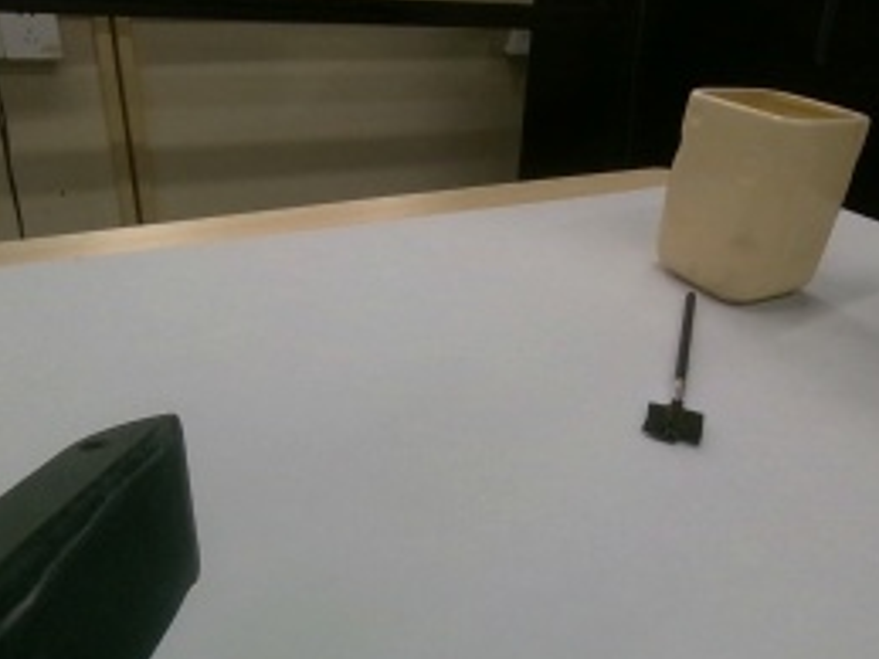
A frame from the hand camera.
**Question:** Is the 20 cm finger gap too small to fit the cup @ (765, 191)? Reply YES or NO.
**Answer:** NO

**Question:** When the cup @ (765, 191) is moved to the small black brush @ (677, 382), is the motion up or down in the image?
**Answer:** down

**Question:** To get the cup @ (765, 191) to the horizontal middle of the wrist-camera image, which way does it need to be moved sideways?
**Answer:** left

